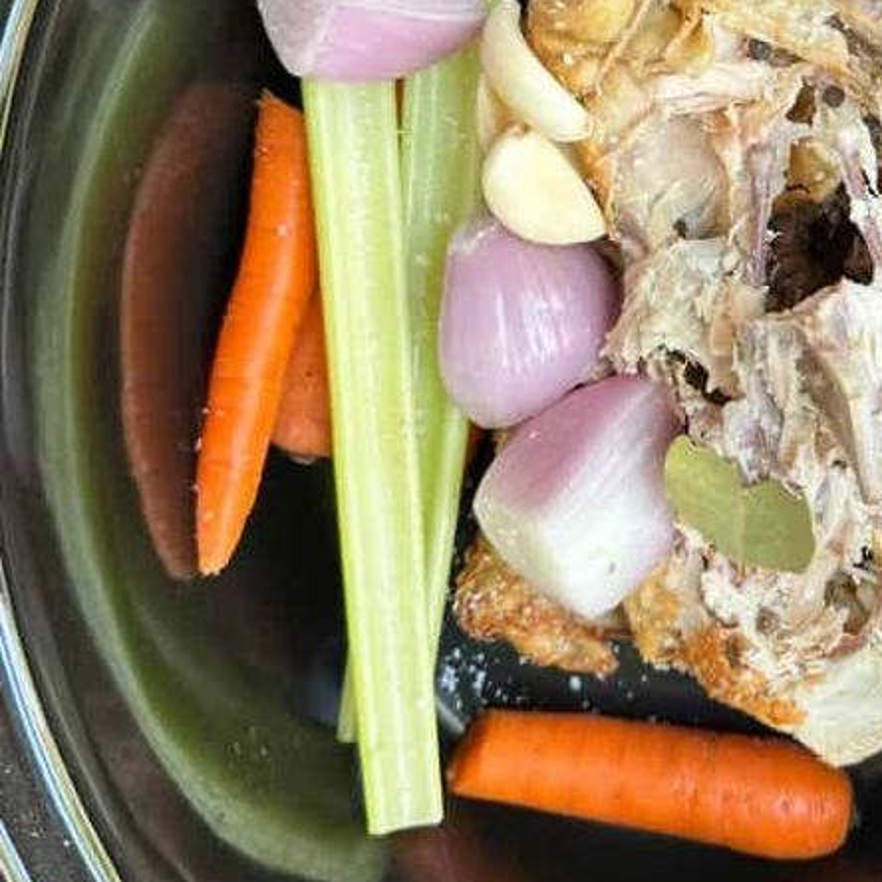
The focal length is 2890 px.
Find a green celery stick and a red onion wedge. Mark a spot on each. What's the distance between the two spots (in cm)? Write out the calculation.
Green celery stick: pixel (426, 261), depth ≈ 54.8 cm
Red onion wedge: pixel (585, 495), depth ≈ 51.3 cm
Difference across the image ≈ 5.2 cm
Depth difference = 54.8 − 51.3 = 3.5 cm
Straight-line distance = √(difference across the image² + depth difference²) = √(5.2² + 3.5²) = 6.3 cm
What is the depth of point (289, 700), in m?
0.548
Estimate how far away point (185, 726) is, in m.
0.517
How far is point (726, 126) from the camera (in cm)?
51.3
